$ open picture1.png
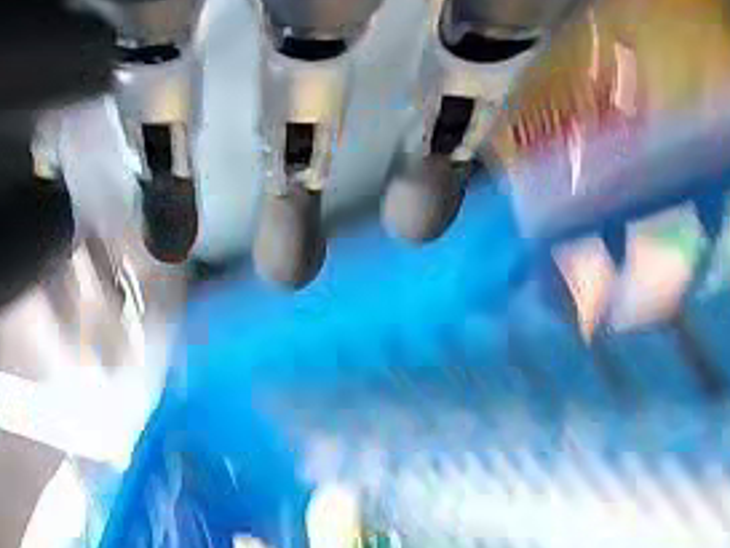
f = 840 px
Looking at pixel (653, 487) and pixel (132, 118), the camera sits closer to pixel (132, 118).
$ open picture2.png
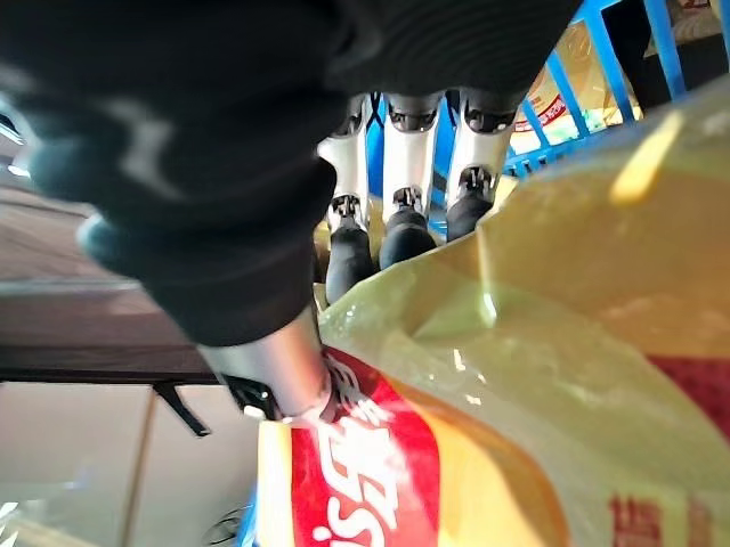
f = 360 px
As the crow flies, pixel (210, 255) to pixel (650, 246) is 13.2 cm.
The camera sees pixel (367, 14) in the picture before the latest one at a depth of 12.8 cm.
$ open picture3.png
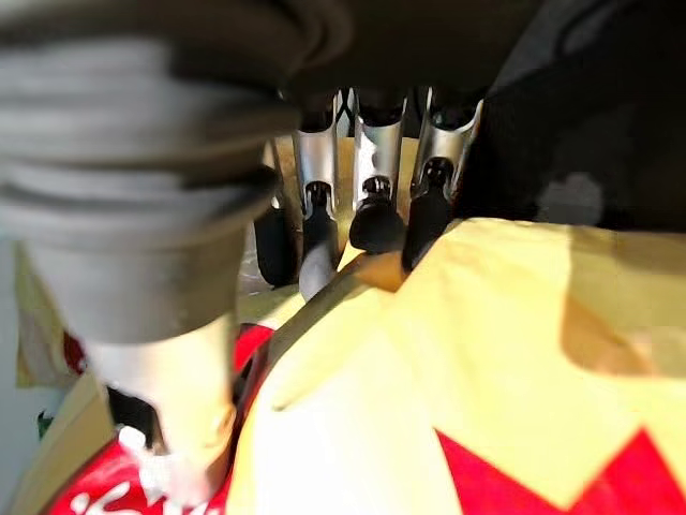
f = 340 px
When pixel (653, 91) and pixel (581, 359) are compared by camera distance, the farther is pixel (653, 91).
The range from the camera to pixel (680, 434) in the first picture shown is 20.9 cm.
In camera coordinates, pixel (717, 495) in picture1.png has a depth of 20.6 cm.
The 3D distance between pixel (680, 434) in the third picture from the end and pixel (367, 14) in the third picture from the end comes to 12.9 cm.
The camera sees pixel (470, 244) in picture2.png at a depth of 12.6 cm.
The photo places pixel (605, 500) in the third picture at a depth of 6.7 cm.
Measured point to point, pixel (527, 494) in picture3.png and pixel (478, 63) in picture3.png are 9.1 cm apart.
